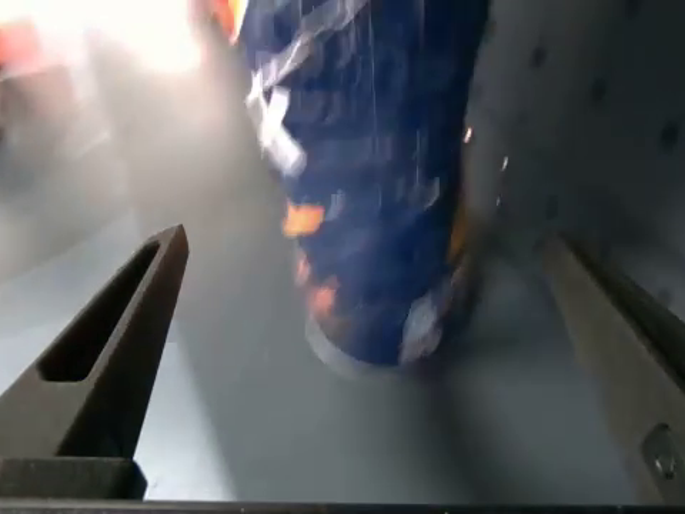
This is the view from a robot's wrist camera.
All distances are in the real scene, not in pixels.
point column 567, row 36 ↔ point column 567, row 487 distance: 16 cm
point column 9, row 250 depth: 27 cm
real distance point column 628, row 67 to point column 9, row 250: 32 cm
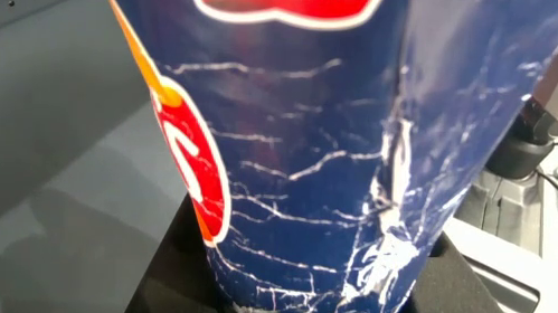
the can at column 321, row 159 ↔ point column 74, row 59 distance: 36 cm
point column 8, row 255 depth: 23 cm
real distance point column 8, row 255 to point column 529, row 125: 55 cm
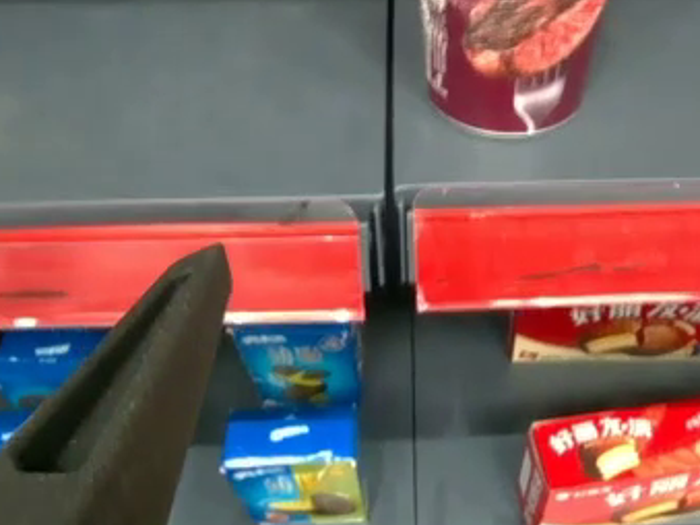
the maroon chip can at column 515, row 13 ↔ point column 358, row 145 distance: 8 cm
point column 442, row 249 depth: 26 cm
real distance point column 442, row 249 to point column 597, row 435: 31 cm
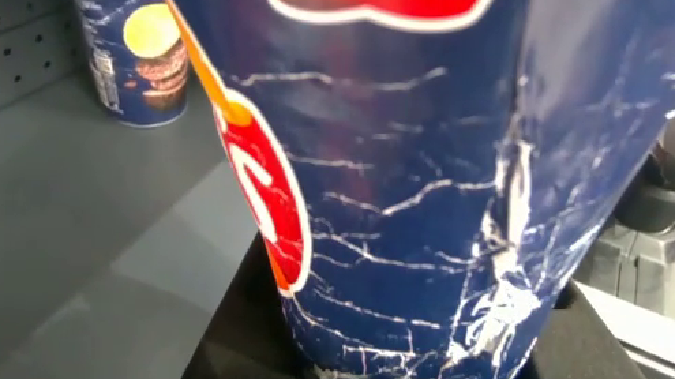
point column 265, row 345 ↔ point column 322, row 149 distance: 5 cm
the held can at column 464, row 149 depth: 4 cm
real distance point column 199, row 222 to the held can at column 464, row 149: 31 cm
